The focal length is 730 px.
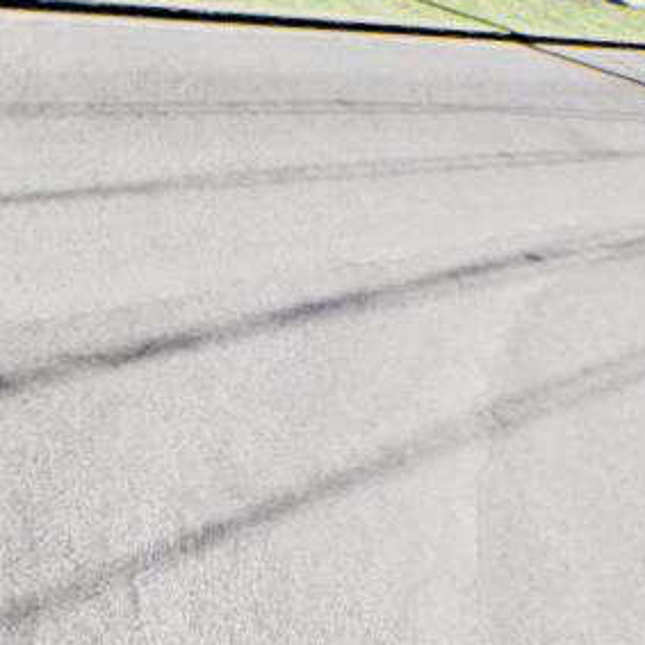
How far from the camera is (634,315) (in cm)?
608

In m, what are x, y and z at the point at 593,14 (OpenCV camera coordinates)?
(5.10, -5.88, 15.16)

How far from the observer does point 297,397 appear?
401cm

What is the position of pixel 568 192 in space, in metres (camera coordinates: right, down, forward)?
(2.40, -1.27, 7.72)

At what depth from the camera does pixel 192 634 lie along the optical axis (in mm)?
2755

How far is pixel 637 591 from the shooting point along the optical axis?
378cm

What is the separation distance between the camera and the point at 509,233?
21.4 feet

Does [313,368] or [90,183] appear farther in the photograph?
[90,183]

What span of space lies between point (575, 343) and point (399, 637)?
9.89 ft

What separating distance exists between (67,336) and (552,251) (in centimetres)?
433

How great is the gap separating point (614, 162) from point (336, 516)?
6887 mm

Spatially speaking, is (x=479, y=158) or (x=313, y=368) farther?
(x=479, y=158)

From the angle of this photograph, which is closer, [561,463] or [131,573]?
[131,573]

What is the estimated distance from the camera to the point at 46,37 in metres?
6.65

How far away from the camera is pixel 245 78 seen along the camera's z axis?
7389 mm

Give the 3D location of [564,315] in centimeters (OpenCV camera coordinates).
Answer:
(176, -3, 571)

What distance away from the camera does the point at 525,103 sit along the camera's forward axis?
9656 mm

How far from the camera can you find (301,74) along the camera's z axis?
800 cm

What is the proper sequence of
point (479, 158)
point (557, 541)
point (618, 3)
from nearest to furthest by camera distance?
point (557, 541) < point (479, 158) < point (618, 3)

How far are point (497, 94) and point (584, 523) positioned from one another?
6.84 m

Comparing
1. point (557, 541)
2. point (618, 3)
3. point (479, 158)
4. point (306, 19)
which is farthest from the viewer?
point (618, 3)

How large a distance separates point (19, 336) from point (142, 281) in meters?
0.90

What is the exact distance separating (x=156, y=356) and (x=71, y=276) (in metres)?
0.78
